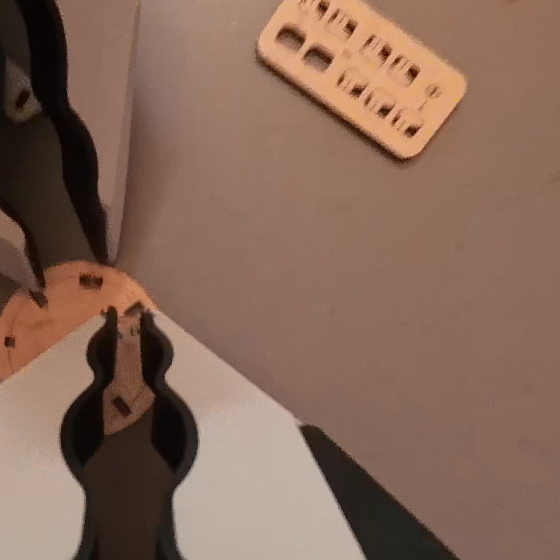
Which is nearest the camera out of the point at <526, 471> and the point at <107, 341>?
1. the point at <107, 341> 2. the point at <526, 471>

1

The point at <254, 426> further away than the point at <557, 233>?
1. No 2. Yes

1

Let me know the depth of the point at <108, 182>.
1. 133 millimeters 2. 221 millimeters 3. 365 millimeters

1

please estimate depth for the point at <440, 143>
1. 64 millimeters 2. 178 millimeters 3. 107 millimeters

2

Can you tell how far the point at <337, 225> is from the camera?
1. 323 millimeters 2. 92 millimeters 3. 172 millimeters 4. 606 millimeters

3

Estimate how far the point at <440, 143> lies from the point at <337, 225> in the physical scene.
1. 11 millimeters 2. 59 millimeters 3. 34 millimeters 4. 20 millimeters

3

